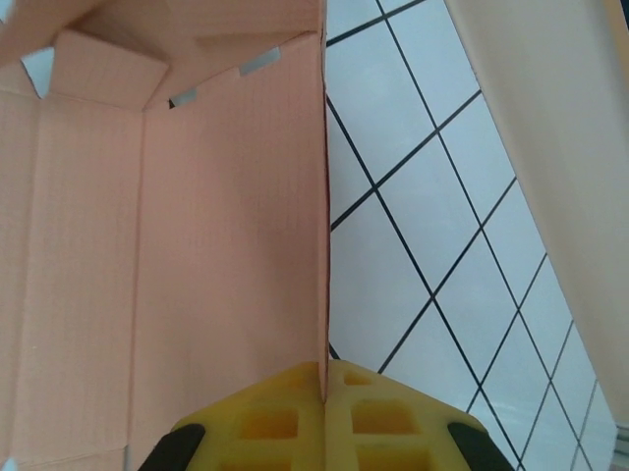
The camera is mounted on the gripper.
### For this image, determine the depth of the spot at (101, 92). [centimeters]
17.1

### From this vantage point, how far off is the spot at (52, 402) in centimeters?
15.8

### What's the depth of the spot at (72, 142) in this frame in centimeters?
17.0

### How far is the spot at (220, 420) from where the picture was taken in centimeters?
6.5

### Of the spot at (446, 142) and the spot at (344, 418), which is a longer way from the camera?
spot at (446, 142)

### Give an estimate of the distance between the spot at (52, 402) and the spot at (72, 142). [centimeters]
11.1

